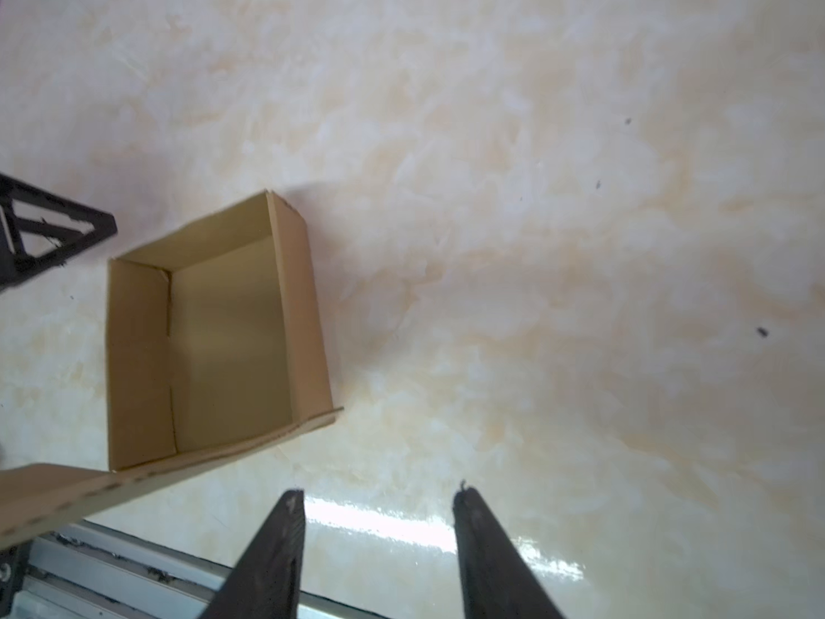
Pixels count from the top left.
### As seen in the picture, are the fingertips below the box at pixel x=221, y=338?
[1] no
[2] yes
[2]

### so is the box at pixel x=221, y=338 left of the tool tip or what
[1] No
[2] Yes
[2]

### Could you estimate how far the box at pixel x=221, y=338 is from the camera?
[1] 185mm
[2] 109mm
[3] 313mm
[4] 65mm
[3]

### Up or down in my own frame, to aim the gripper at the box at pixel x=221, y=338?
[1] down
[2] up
[1]

